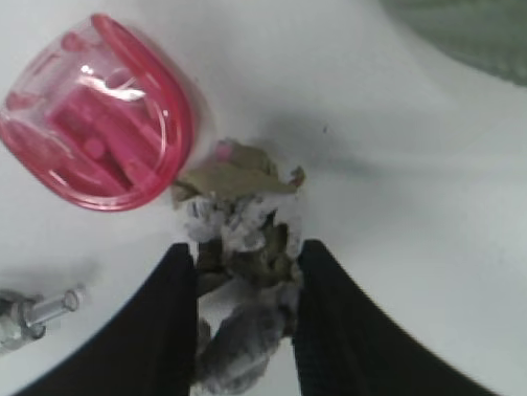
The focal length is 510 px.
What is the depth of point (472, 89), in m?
0.124
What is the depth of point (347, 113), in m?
0.126
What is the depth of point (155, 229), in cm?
13.2
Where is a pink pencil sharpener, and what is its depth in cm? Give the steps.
Pixel: (98, 132)
Edges: (31, 61), (175, 177)
Apparent span = sqrt((175 - 31)**2 + (177 - 61)**2) = 185 px
Real span ~ 4.1 cm
Depth = focal length * real span / apparent span = 510 * 4.1 / 185 = 11.3 cm
